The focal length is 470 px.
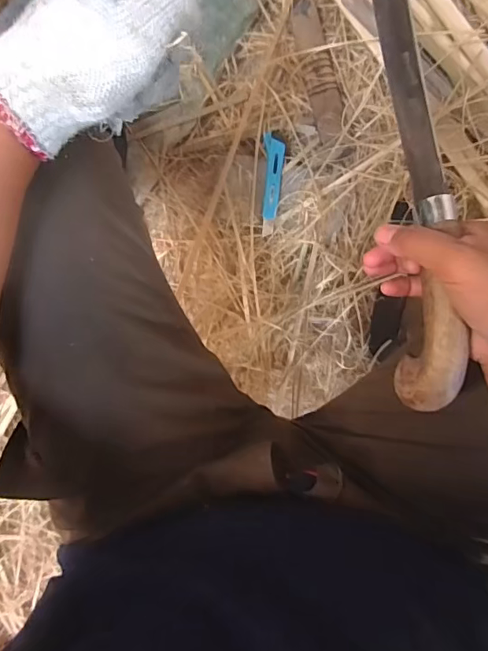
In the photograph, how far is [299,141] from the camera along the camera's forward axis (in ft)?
2.452

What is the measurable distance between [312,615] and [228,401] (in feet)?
0.638

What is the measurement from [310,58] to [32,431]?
26.35 inches

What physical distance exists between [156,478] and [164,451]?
0.020 metres

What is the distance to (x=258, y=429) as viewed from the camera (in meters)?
0.457

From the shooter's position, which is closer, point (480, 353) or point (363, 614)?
point (363, 614)

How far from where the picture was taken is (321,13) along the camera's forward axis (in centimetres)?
76.0

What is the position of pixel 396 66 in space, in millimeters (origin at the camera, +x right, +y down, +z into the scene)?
(118, -201, 349)

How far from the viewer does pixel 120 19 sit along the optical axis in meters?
0.226

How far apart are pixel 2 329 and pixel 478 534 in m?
0.380

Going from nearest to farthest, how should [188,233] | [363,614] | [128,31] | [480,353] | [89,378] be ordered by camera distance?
[128,31]
[363,614]
[480,353]
[89,378]
[188,233]

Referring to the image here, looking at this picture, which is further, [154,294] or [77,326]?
[154,294]

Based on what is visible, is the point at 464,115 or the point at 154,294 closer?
the point at 154,294

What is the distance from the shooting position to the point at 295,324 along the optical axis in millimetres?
729

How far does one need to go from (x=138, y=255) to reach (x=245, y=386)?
1.387 feet

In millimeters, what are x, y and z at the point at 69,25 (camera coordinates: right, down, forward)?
(-85, -148, 225)

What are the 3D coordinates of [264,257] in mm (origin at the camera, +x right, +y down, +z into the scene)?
(33, -109, 736)

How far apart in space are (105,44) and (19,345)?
20.6 centimetres

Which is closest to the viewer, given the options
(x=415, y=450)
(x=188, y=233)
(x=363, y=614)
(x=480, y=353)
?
(x=363, y=614)

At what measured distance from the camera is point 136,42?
22.9 centimetres

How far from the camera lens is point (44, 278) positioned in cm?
31.6

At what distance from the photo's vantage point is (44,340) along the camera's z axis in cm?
33.0

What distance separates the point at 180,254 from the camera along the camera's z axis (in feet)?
2.589
